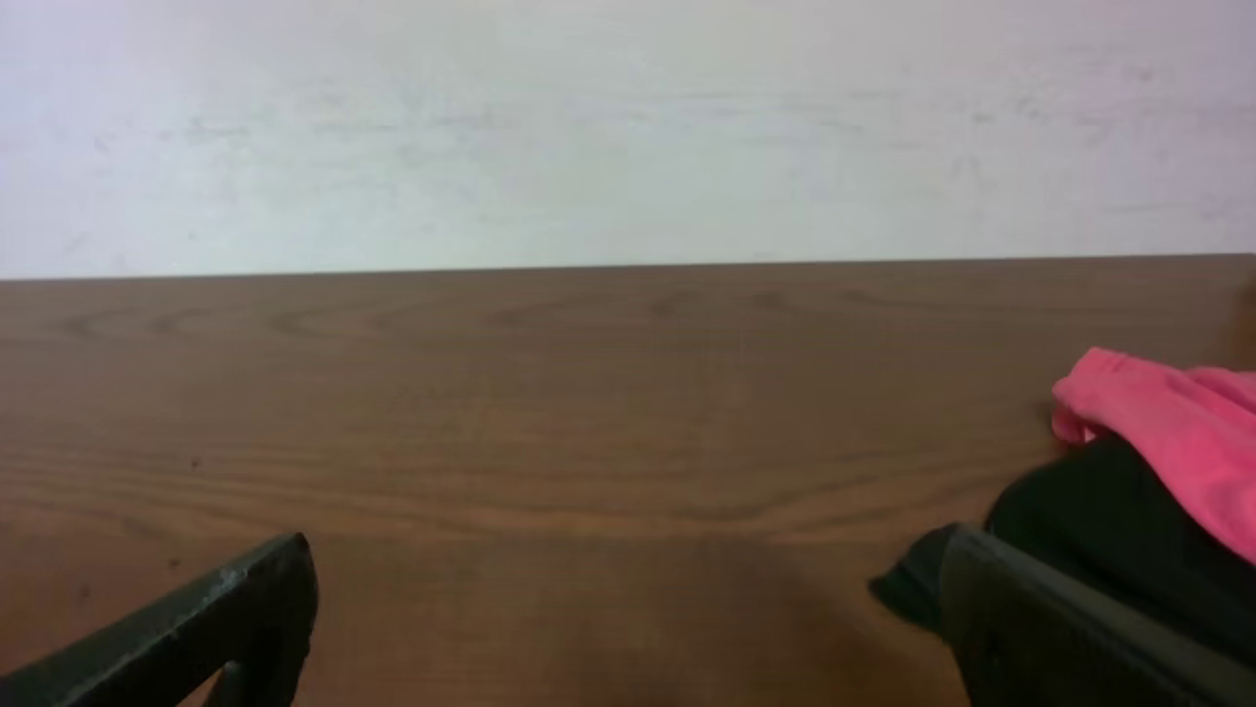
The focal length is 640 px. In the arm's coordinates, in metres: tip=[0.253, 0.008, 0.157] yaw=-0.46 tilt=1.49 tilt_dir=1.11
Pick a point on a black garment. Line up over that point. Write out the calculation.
Black garment: pixel (1092, 513)
Where the gripper would land: below the image
Offset right in the image ~ 0.208 m
Offset up in the image ~ 0.155 m
Image right, in the arm's axes = (cos(yaw), sin(yaw)) = (cos(-0.46), sin(-0.46)) = (0.896, -0.444)
Image up, in the arm's axes = (-sin(yaw), cos(yaw)) = (0.444, 0.896)
Move = offset right * image right + offset up * image up = 0.208 * (0.896, -0.444) + 0.155 * (0.444, 0.896) = (0.255, 0.047) m
New position = tip + move = (0.253, 0.008) + (0.255, 0.047) = (0.508, 0.055) m
Distance to move = sqrt(0.255**2 + 0.047**2) = 0.259 m
Lined up already (within 0.02 m)? 0.259 >= 0.02, so no
